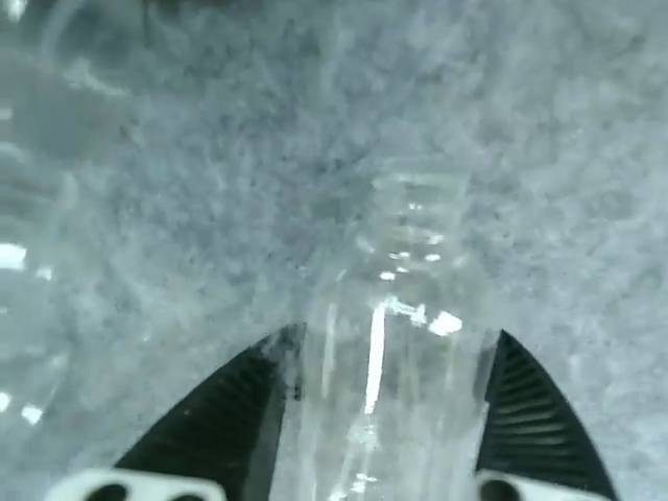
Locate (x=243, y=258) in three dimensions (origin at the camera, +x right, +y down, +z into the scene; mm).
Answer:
(-26, 2, 121)

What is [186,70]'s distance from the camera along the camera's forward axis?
0.341 feet

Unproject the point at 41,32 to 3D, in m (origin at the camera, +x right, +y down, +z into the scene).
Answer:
(-0.066, -0.047, 0.102)

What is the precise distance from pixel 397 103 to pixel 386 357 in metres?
0.062

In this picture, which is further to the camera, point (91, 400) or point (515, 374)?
point (91, 400)

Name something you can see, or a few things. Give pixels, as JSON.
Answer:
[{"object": "uncapped clear bottle", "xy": [418, 231]}]

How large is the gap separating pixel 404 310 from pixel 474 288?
19mm

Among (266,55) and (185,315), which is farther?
(185,315)

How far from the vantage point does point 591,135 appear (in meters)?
0.108

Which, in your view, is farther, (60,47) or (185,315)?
(185,315)

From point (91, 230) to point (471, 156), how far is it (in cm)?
9.5

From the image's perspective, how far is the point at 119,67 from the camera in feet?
0.341

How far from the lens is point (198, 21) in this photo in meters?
0.100

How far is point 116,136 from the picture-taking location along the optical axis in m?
0.110

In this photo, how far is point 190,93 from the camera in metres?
0.106

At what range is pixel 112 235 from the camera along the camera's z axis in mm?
120

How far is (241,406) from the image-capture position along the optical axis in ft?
0.314
